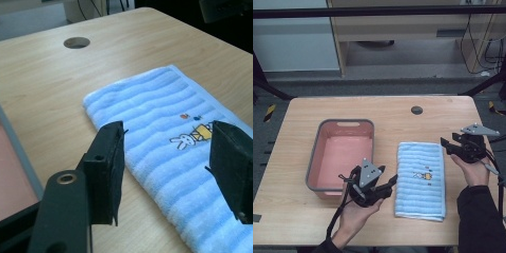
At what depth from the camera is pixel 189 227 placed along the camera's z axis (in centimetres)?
18.4

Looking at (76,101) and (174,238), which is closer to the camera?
(174,238)

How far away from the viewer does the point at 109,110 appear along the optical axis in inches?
11.34

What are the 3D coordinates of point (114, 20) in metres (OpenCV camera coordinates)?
(-0.027, -0.240, 0.525)

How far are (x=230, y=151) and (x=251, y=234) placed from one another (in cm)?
14.9

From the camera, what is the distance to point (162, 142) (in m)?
0.245

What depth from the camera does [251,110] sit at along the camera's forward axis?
31.0 cm

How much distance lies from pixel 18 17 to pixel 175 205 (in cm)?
224.0

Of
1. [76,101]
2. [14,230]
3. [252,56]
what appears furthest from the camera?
[252,56]

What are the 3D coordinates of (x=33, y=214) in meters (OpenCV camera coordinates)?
(-0.027, 0.025, 0.069)

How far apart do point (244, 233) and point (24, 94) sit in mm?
317

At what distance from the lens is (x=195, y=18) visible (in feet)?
3.702

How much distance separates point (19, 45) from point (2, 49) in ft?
0.097

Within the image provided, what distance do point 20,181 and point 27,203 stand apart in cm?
2.7

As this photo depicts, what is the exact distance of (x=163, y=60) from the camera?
405 millimetres

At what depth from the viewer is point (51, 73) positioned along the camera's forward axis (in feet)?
1.226

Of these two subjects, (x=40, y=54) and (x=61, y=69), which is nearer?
(x=61, y=69)

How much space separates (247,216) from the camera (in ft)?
0.242

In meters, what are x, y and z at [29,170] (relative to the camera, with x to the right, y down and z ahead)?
(-0.058, 0.026, 0.142)

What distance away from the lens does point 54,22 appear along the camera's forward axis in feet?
6.312

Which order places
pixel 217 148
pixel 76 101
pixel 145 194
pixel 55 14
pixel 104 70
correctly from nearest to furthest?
pixel 217 148
pixel 145 194
pixel 76 101
pixel 104 70
pixel 55 14

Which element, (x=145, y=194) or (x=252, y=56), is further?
(x=252, y=56)

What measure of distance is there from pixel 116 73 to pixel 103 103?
3.93 inches
